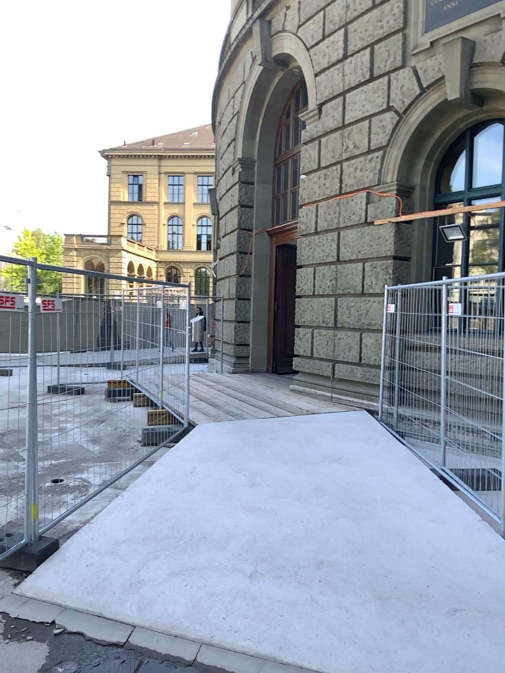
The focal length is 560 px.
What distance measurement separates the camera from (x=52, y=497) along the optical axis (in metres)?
4.64

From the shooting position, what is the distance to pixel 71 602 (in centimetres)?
305

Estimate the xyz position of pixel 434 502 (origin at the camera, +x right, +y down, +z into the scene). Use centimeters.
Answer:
(147, 140, 452)

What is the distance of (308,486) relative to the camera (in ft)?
15.6

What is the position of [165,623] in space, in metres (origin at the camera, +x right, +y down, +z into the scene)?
(-0.45, 1.54, 2.93)

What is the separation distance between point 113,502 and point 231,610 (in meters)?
1.71

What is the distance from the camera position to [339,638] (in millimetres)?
2803

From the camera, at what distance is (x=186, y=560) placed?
3.54m

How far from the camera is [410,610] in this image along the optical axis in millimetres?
3031

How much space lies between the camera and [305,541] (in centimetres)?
380

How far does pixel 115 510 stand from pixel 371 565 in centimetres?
191

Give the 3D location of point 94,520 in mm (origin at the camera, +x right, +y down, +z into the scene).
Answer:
(-1146, 1400, 4090)

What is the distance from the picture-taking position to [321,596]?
3150 mm

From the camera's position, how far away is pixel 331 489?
4.72 m
